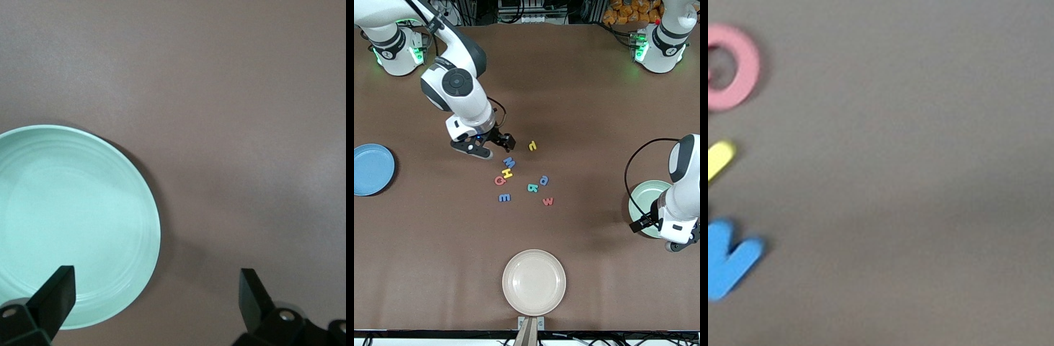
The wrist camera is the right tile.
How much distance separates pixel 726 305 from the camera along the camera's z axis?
26.8cm

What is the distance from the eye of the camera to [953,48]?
0.255 metres

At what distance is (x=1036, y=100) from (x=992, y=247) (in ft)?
0.200

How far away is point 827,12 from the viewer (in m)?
0.249

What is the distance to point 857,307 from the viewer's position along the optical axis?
0.272m

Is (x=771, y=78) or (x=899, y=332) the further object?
(x=899, y=332)

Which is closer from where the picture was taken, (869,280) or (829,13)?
(829,13)

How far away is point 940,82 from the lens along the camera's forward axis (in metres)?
0.257

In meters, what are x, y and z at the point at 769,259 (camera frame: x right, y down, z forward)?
(-0.046, 0.036, 0.266)

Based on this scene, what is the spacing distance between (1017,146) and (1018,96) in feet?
0.064

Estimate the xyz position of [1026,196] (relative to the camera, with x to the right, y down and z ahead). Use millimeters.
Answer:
(56, 9, 268)

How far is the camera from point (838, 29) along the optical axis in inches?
9.85

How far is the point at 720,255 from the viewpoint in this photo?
0.842 ft

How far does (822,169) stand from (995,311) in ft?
0.302

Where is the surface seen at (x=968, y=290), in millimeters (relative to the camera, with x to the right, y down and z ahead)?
(35, 48, 274)

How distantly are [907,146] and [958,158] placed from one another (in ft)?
0.068

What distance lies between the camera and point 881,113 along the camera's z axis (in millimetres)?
257

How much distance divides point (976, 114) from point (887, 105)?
0.035 meters

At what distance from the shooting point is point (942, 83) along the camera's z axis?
0.257 meters

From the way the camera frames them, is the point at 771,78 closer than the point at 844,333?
Yes

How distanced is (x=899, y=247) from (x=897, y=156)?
1.48 inches
